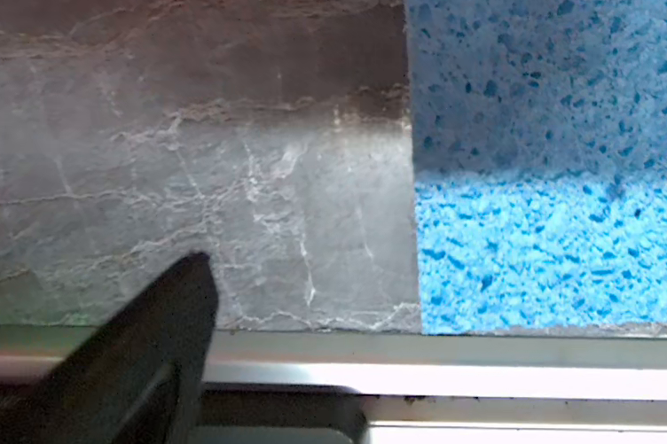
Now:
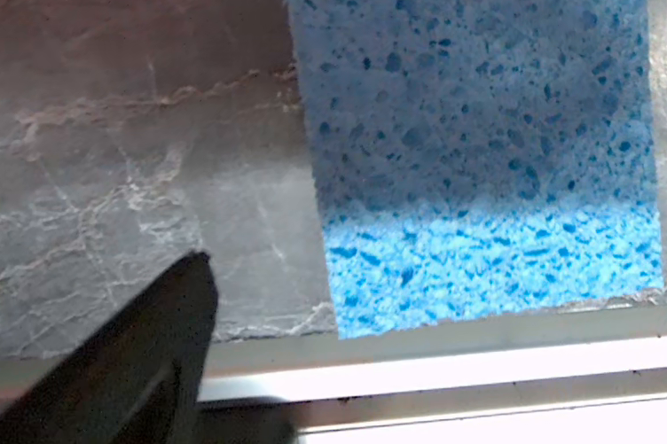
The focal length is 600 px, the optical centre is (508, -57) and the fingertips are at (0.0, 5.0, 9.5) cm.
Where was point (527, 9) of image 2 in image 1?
[608, 52]
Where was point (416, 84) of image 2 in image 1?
[508, 109]
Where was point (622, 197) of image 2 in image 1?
out of view
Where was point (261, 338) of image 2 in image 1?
[345, 331]
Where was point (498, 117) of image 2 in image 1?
[577, 145]
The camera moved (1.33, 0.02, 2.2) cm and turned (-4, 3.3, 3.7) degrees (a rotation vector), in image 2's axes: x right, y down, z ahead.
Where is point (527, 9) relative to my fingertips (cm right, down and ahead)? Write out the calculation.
Same point in image 1: (608, 52)
Lens distortion: small
Corrected for the turn = (608, 52) rotated by (4, -3.3, -3.7) degrees = (577, 3)
Parallax in x = 577 - 527 = 50 px
Pixels from centre = 577 - 508 = 69 px
Depth = (focal length * move right - pixels from centre * move ahead) / parallax = (600 * 1.33 - 69 * 2.2) / 50 = (798 - 151.8) / 50 = 646.2 / 50 = 12.9 cm
Right of the camera = (x - centre x) * depth / focal length = (527 - 508) * 12.9 / 600 = 0.4 cm
Down from the camera = (y - centre y) * depth / focal length = (9 - (-57)) * 12.9 / 600 = 1.4 cm
Offset = (right, down, depth) - fingertips = (0.4, 1.4, 12.9) - (0.0, 5.0, 9.5) = (0.4, -3.6, 3.4) cm
Between the fingers? no
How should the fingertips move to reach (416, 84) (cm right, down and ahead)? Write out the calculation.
Same point in image 1: (508, 109)
Lens distortion: small
Corrected for the turn = (508, 109) rotated by (4, -3.3, -3.7) degrees = (483, 66)
Parallax in x = 483 - 416 = 67 px
Pixels from centre = 483 - 508 = -25 px
Depth = (focal length * move right - pixels from centre * move ahead) / parallax = (600 * 1.33 - (-25) * 2.2) / 67 = (798 - (-55)) / 67 = 853 / 67 = 12.7 cm
Right of the camera ≈ -1.9 cm
Down from the camera ≈ 2.8 cm
Offset = (right, down, depth) - fingertips = (-1.9, 2.8, 12.7) - (0.0, 5.0, 9.5) = (-1.9, -2.2, 3.2) cm
Between the fingers? no
